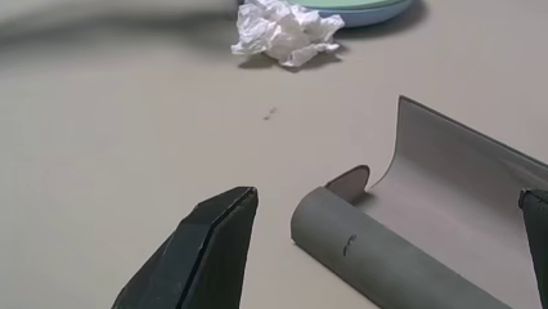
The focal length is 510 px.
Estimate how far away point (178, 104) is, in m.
0.346
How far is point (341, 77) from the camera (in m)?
0.397
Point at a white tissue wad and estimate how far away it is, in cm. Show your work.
Location: (288, 32)
Opposite edges: (237, 20), (338, 45)
Span in the image = √((338 − 237)² + (45 − 20)²) = 104 px
Actual span ≈ 8.6 cm
Distance from the camera = focal length × actual span ÷ span in the image = 510 × 8.6 ÷ 104 = 42.2 cm
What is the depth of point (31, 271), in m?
0.227
